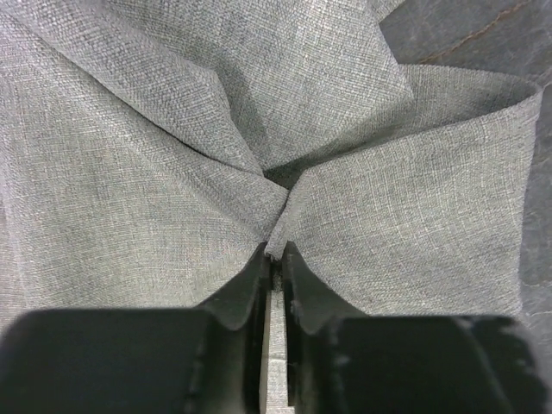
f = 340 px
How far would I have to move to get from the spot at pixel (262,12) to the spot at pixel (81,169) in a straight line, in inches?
Close to 4.1 in.
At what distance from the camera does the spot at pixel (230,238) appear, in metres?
The depth is 0.155 m.
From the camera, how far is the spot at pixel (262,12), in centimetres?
11.8 cm from the camera.
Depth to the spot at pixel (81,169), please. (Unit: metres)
Roughly 0.152 m from the viewpoint.
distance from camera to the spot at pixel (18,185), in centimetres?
Roughly 15.0 cm from the viewpoint.
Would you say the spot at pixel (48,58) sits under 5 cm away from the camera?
no
